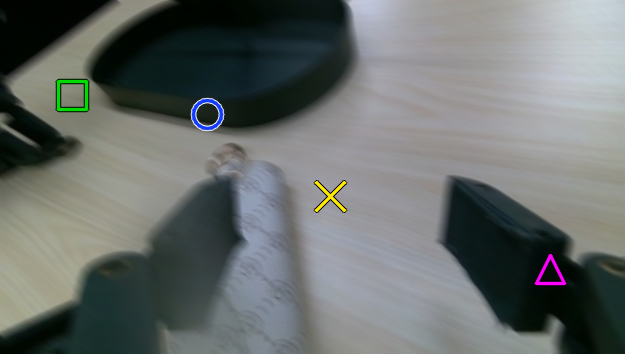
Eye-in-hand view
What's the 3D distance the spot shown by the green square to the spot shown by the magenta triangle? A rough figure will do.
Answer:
471 millimetres.
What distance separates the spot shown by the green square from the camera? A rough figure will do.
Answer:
377 millimetres.
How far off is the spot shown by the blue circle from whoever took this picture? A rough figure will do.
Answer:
249 millimetres.
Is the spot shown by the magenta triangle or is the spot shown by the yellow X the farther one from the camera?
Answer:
The spot shown by the yellow X.
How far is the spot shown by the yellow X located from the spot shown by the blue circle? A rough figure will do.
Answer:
127 millimetres.
